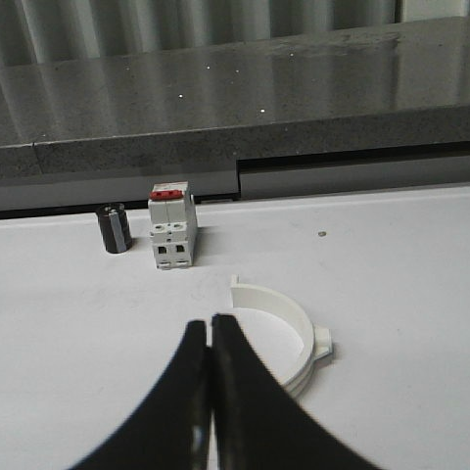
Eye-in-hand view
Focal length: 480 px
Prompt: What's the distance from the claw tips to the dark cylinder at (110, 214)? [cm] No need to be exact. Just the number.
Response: 38

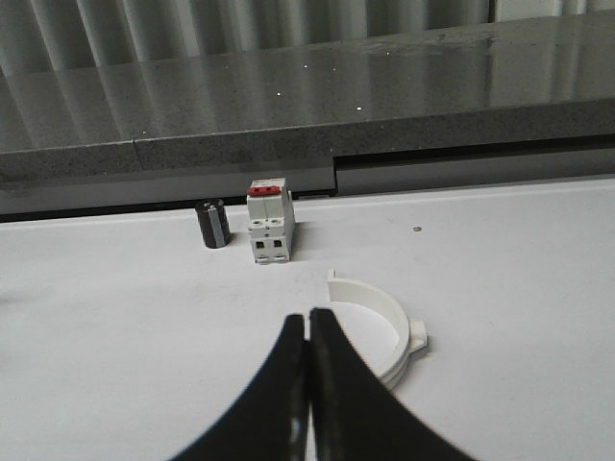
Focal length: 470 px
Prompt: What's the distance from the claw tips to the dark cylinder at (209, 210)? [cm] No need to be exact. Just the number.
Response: 39

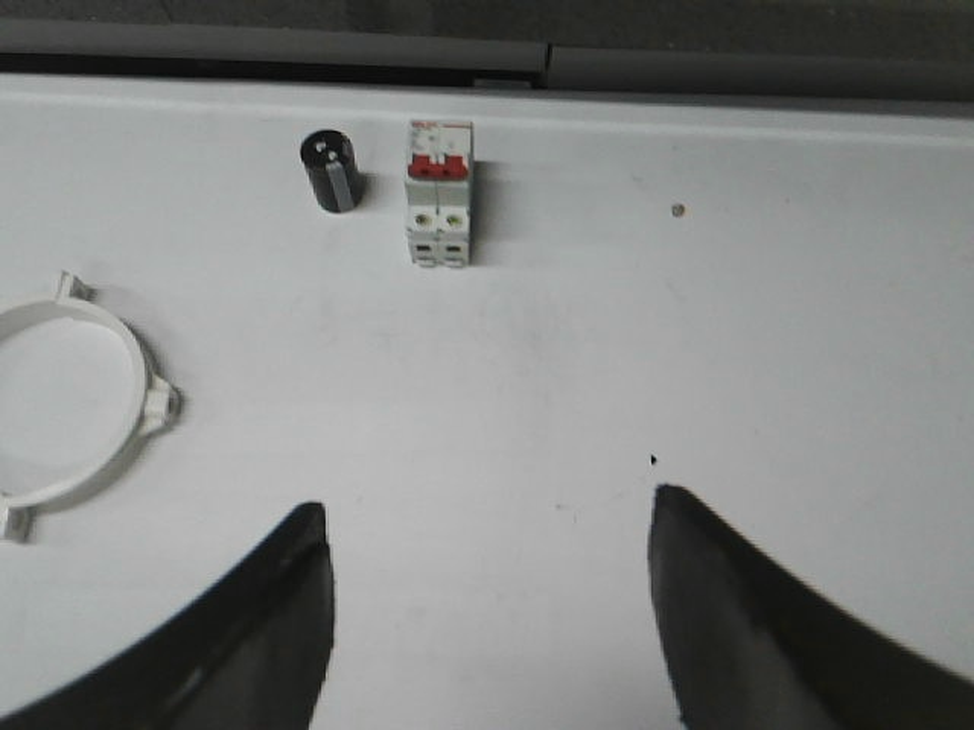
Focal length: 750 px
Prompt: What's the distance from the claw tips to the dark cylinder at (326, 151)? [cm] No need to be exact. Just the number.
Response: 36

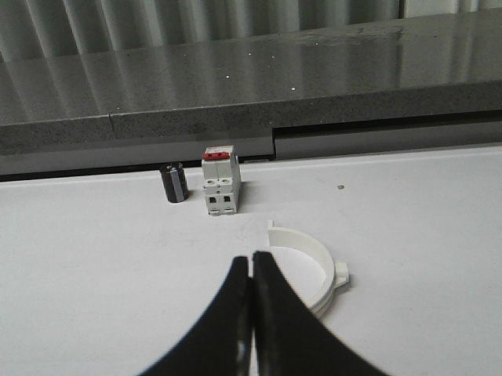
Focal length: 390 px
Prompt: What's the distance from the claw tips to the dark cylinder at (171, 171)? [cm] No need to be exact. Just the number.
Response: 39

